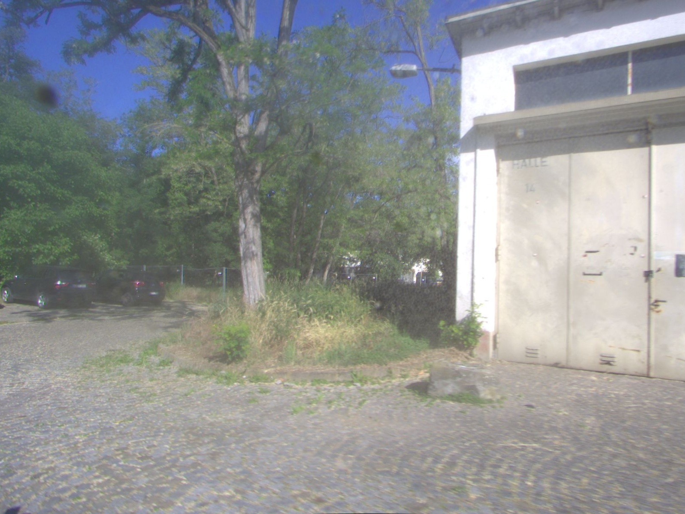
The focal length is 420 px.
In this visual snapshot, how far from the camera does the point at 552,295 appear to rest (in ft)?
21.4

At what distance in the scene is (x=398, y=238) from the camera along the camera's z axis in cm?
4101

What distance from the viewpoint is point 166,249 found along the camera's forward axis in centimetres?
4464

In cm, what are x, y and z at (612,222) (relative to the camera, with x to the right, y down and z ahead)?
(411, -50, 619)

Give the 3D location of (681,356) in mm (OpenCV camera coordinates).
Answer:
(4764, 1347, 5640)

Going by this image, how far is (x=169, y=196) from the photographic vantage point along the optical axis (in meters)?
49.2

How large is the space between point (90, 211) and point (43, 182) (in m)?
3.32

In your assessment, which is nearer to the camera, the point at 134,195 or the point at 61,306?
the point at 61,306

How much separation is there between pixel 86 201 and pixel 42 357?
20.1 meters

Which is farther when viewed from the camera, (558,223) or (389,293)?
(389,293)

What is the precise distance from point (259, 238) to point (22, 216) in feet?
65.2

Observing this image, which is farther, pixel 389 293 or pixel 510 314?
pixel 389 293

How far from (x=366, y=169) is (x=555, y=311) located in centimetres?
470

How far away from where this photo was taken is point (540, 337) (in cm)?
659

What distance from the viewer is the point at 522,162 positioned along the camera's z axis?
6906mm

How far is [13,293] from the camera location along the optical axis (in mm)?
18612

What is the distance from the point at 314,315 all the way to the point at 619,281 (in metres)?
5.31

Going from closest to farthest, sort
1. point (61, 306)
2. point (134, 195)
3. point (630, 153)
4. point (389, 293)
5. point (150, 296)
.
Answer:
point (630, 153)
point (389, 293)
point (61, 306)
point (150, 296)
point (134, 195)

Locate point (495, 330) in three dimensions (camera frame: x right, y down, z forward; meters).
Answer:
(2.60, 1.20, 6.96)

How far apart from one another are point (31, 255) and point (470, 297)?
26466 millimetres

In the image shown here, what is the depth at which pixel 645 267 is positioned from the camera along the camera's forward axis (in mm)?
5933

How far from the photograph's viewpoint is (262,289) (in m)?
9.40

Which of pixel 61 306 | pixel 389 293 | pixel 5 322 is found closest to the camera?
pixel 389 293
